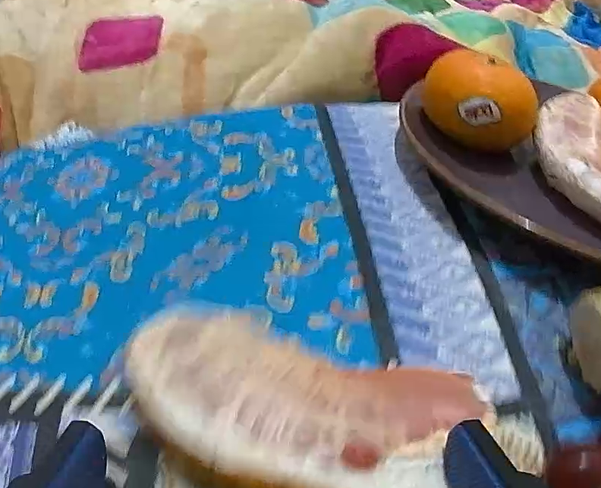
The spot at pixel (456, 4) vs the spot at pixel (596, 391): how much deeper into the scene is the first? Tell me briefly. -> Looks like 437mm.
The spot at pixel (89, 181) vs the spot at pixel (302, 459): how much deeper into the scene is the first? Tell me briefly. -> Looks like 115mm.
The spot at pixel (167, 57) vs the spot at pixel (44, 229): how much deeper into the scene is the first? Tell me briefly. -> Looks like 231mm.
